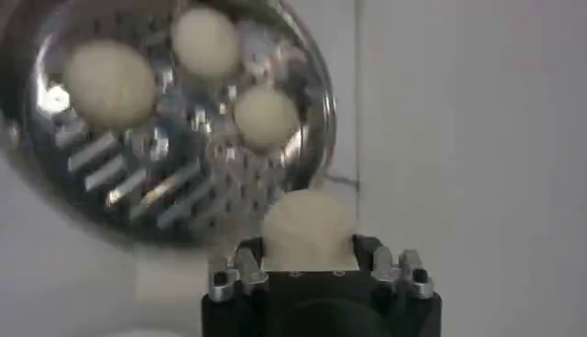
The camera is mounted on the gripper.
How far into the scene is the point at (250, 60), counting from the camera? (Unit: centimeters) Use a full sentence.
From the lens, the point at (250, 60) is about 37.5 cm away.

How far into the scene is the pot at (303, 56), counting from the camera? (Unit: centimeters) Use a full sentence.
From the lens, the pot at (303, 56) is about 34.8 cm away.

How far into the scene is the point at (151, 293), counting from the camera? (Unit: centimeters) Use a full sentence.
From the lens, the point at (151, 293) is about 23.8 cm away.

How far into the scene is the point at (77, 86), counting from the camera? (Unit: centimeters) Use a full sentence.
From the lens, the point at (77, 86) is about 25.7 cm away.

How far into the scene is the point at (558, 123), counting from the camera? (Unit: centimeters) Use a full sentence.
From the lens, the point at (558, 123) is about 32.5 cm away.

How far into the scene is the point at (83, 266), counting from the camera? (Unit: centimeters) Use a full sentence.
From the lens, the point at (83, 266) is about 37.2 cm away.

